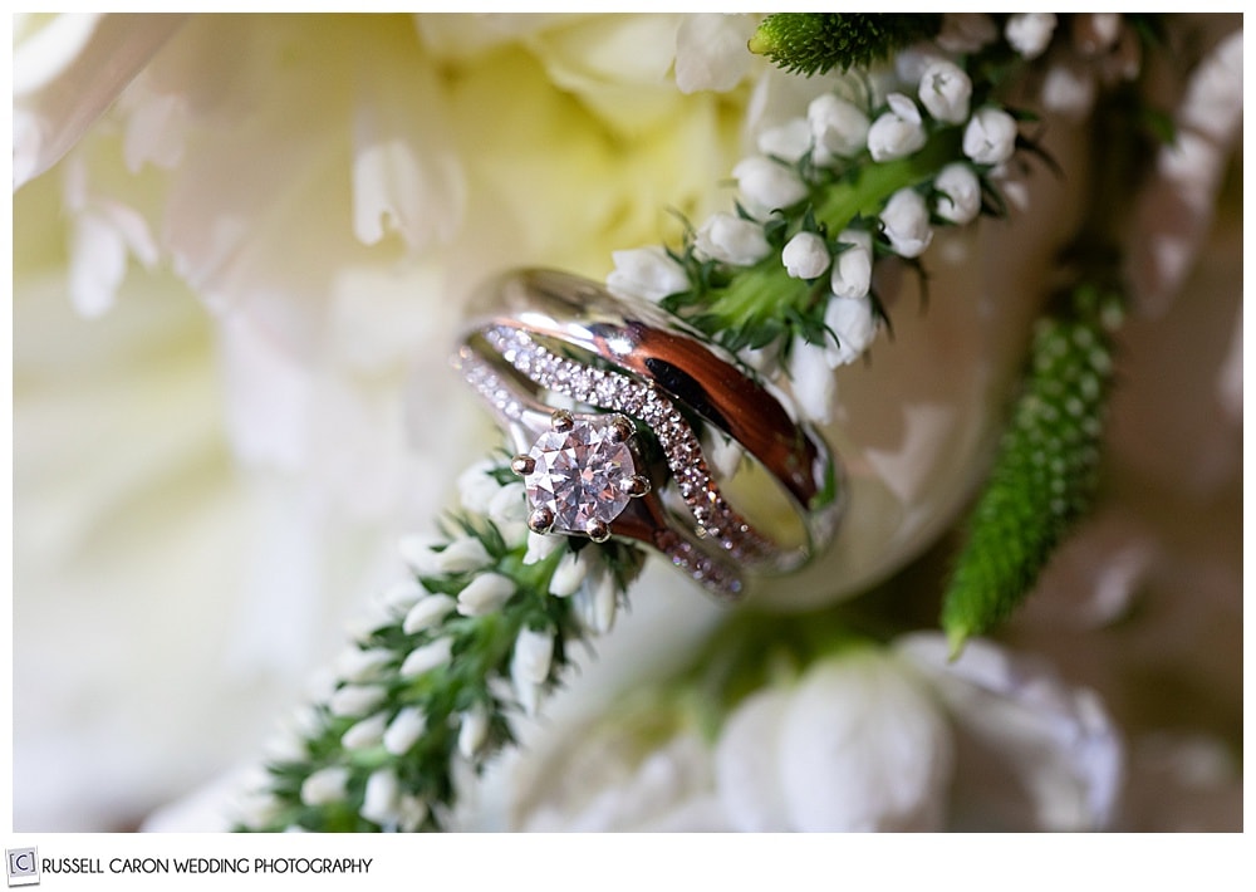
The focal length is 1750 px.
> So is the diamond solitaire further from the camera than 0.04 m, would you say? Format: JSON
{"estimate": true}
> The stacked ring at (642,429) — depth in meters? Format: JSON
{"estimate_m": 0.085}
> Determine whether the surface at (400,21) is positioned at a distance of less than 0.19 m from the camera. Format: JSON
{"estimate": true}
